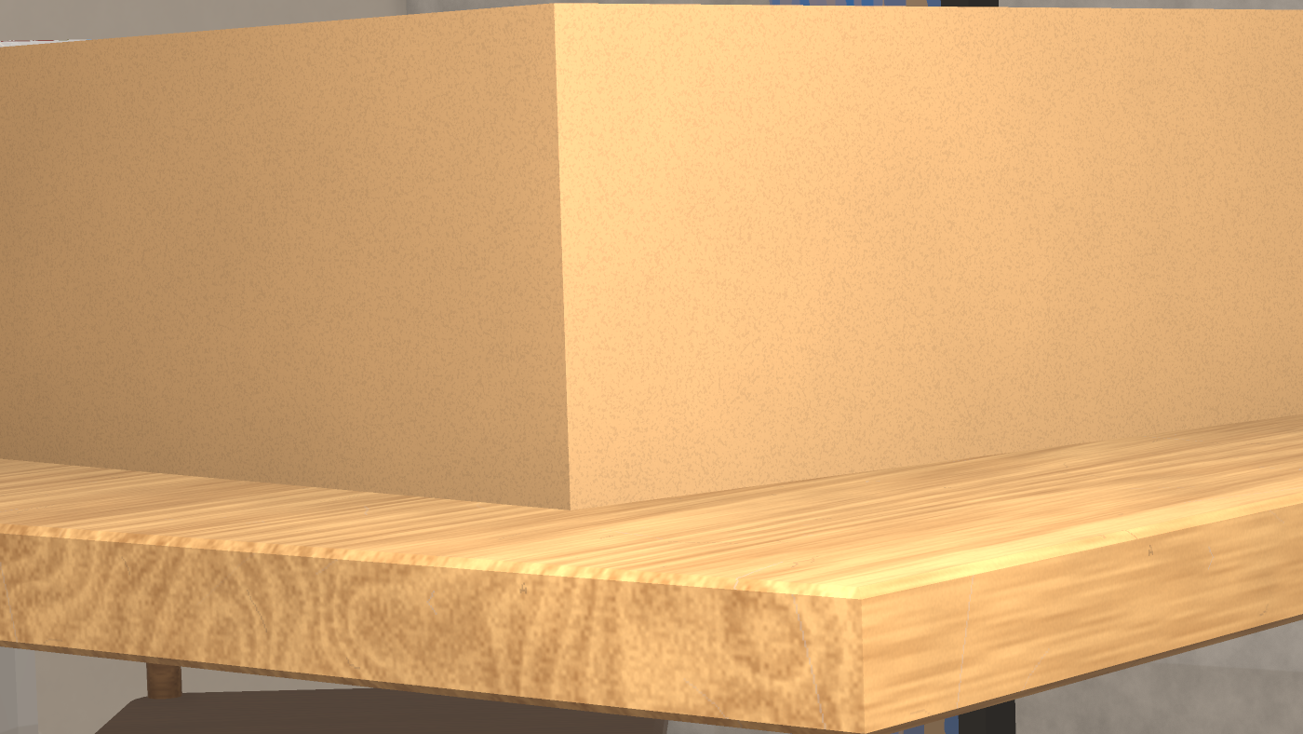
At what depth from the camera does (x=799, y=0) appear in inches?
106.84

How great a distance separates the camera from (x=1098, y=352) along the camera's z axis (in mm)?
915

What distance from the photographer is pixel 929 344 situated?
0.867 metres

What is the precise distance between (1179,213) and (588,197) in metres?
0.227

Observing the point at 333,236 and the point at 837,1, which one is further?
the point at 837,1

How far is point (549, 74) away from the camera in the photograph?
0.777m

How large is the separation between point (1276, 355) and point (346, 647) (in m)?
0.362

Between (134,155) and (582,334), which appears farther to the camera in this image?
(134,155)

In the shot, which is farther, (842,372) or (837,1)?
(837,1)

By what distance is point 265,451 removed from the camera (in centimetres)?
87.0

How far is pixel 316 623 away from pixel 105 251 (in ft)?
0.749

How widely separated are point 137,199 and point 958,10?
0.231 meters

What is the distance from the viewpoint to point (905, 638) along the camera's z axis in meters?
0.642

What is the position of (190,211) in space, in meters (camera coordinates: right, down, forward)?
(-0.124, -0.042, 0.887)

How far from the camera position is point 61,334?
0.938 m

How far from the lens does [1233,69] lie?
953 mm

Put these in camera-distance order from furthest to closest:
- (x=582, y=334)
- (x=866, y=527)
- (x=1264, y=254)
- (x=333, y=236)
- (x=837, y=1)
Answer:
(x=837, y=1)
(x=1264, y=254)
(x=333, y=236)
(x=582, y=334)
(x=866, y=527)

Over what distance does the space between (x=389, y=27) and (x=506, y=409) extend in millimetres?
102

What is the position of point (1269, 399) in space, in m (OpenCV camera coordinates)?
(0.182, 0.009, 0.969)

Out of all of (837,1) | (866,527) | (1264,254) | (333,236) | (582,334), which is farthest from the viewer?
(837,1)

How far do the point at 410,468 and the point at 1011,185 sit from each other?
185mm

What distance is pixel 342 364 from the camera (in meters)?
0.843

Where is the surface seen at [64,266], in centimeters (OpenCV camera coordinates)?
(-16.7, -2.8, 93.4)
